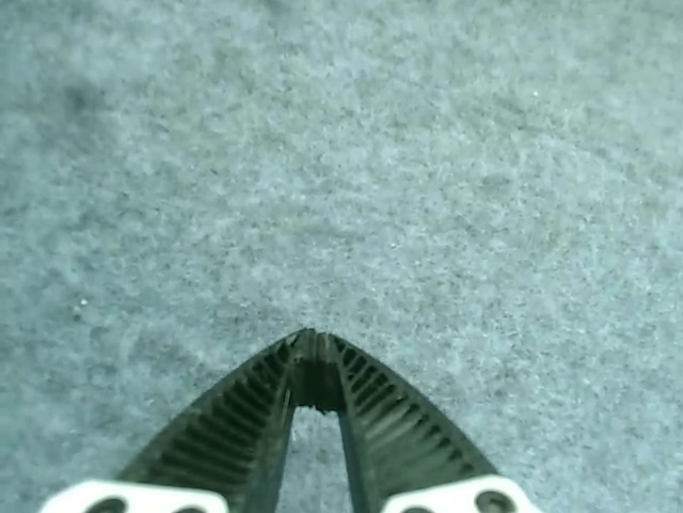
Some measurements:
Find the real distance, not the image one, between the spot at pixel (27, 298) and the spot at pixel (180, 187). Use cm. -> 4.8 cm.
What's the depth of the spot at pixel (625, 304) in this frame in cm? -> 17.0 cm.
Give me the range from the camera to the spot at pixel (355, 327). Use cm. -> 14.2 cm.
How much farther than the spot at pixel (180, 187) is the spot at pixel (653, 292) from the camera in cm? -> 3.8 cm.
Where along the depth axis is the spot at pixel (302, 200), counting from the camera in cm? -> 14.5 cm.
